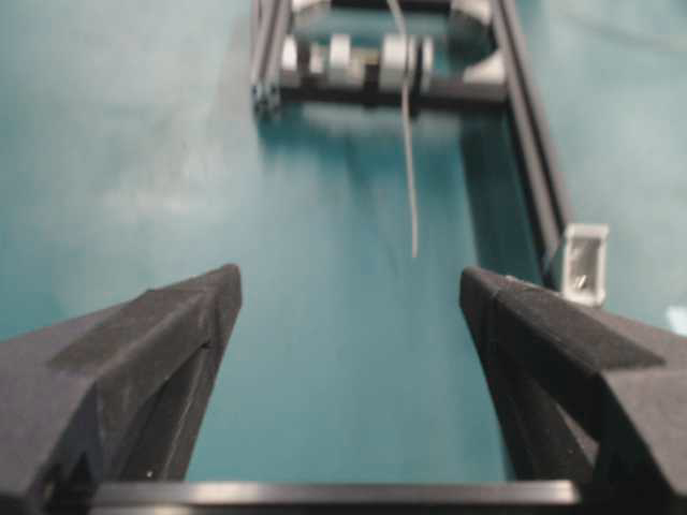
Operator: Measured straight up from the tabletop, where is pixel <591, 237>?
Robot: 6.1cm
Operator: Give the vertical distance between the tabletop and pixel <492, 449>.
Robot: 0.0cm
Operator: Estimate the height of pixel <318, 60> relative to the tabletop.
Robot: 3.9cm
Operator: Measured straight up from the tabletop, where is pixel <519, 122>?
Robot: 3.2cm
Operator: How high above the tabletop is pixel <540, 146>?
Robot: 3.3cm
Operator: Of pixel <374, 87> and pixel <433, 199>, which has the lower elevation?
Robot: Pixel <433, 199>
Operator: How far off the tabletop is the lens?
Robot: 28.5cm
